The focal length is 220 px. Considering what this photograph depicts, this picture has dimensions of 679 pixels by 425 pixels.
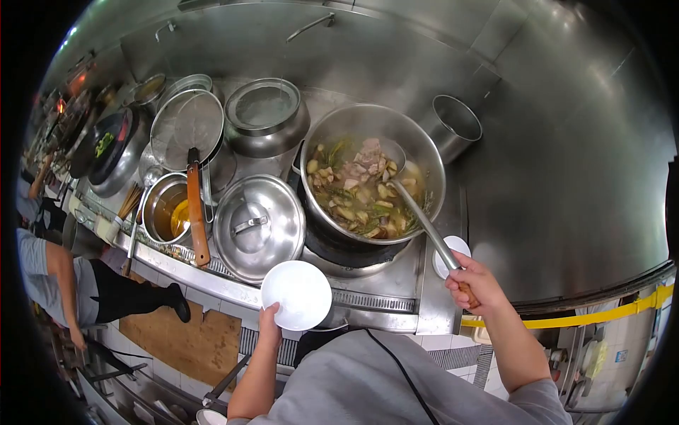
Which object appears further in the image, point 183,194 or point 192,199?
point 183,194

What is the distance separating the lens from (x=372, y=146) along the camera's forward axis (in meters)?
0.581

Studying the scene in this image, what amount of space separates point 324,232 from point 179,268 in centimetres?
56.7

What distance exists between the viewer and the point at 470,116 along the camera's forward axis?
2.729ft

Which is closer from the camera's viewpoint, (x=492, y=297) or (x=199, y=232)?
(x=492, y=297)

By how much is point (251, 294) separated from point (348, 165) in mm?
510

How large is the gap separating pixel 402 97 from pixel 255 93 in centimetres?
74.1

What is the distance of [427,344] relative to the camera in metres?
1.443

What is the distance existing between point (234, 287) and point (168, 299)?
1.187 metres

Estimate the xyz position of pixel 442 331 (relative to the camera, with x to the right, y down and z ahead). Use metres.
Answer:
(0.368, 0.482, 0.715)

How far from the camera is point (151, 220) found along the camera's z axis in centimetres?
52.1

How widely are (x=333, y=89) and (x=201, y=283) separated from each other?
1077 millimetres

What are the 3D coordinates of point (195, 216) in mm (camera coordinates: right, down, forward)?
(-410, 16, 471)

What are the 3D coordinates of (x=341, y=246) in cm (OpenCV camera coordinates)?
(-2.8, 11.7, 68.9)

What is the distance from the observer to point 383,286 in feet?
2.610

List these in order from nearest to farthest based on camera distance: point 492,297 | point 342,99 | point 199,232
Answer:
point 492,297
point 199,232
point 342,99

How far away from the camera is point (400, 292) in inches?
31.35

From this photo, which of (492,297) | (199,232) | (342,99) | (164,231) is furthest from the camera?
(342,99)

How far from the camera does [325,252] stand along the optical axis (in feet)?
2.201

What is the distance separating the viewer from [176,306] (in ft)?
3.666

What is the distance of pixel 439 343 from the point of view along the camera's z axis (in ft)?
4.773

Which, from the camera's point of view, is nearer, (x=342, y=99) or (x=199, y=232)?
(x=199, y=232)

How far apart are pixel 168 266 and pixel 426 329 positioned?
3.264 ft
